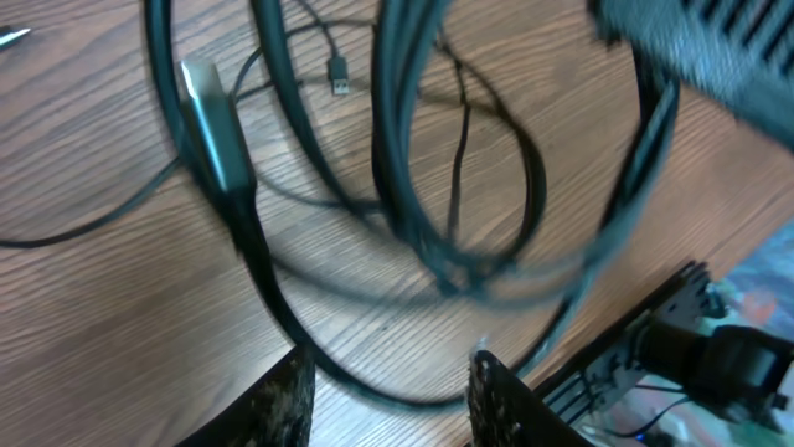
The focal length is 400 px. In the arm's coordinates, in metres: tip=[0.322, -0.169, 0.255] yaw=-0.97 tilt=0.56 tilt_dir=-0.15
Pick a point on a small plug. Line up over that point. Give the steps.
Small plug: at (338, 63)
Spot straight below the gripper: (274, 246)
Error right in the image ≈ 0.053 m
Error up in the image ≈ 0.155 m
Image right, in the arm's axes = (cos(yaw), sin(yaw)) = (cos(-0.97), sin(-0.97)) = (0.565, -0.825)
Image up, in the arm's axes = (-sin(yaw), cos(yaw)) = (0.825, 0.565)
Move = error right · image right + error up · image up = 0.053 · (0.565, -0.825) + 0.155 · (0.825, 0.565) = (0.158, 0.044) m
Goal = tip + move = (0.322, -0.169) + (0.158, 0.044) = (0.480, -0.125) m
Distance to move = √(0.158² + 0.044²) = 0.164 m
Lined up before the move (within 0.02 m)? 0.164 ≥ 0.02, so no
